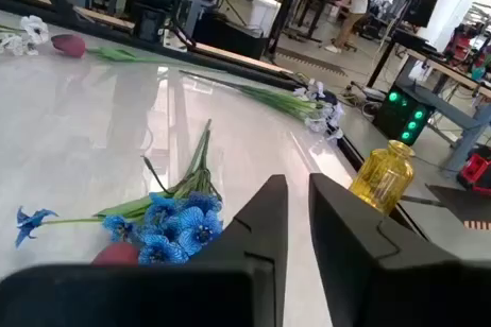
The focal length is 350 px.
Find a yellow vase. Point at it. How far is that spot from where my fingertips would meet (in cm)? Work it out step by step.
Where the fingertips would meet: pixel (291, 196), depth ≈ 10.9 cm
Yellow vase: pixel (383, 179), depth ≈ 44.7 cm
Ahead = object depth - fingertip depth = 44.7 - 10.9 = 33.8 cm
Right of the fingertips ≈ 15.1 cm
Down from the fingertips ≈ 3.6 cm
Straight-line distance = sqrt(ahead^2 + right^2 + down^2) = sqrt(33.8^2 + 15.1^2 + 3.6^2) = 37.2 cm
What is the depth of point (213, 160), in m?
0.45
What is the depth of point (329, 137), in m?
0.65
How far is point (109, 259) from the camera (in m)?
0.24
